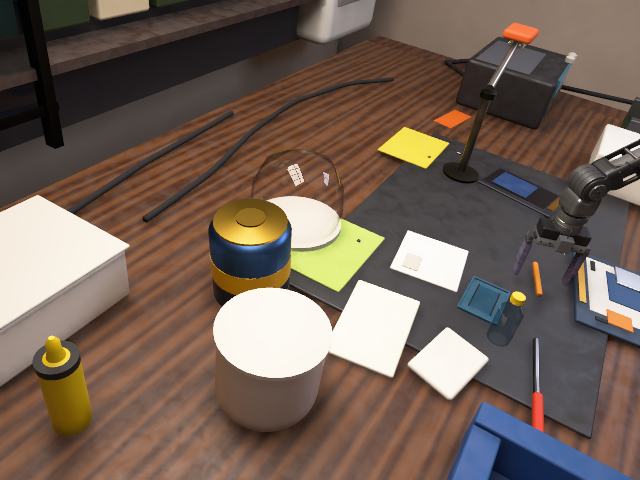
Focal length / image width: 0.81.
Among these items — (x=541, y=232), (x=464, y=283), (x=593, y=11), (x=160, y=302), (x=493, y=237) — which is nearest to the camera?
(x=160, y=302)

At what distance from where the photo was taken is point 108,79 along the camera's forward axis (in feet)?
5.890

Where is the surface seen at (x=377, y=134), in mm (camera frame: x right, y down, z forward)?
(209, -384, 1909)

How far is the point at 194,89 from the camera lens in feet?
8.771

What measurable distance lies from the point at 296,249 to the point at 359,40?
2.906 meters

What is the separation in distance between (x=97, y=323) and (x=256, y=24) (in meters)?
1.781

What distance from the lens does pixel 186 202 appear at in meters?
1.416

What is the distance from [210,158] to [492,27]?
2449mm

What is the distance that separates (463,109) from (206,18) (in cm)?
109.4

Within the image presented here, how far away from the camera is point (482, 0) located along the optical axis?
3.246m

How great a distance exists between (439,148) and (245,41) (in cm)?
109.4

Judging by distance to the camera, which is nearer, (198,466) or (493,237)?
(198,466)

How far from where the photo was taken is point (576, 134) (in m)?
2.168

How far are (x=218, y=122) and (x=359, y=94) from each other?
2.227ft

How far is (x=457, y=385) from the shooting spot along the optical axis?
1027mm

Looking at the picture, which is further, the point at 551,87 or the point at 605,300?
the point at 551,87

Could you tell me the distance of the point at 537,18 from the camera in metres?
3.143

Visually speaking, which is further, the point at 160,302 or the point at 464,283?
the point at 464,283

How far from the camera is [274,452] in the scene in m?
0.887

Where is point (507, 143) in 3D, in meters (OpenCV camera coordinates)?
(0.716, -0.369, 2.004)

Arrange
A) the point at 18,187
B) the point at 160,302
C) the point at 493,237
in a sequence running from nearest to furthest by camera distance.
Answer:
the point at 160,302
the point at 493,237
the point at 18,187

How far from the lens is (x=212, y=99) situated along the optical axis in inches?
111.67

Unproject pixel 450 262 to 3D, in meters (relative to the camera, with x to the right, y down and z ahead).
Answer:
(0.333, 0.057, 1.338)
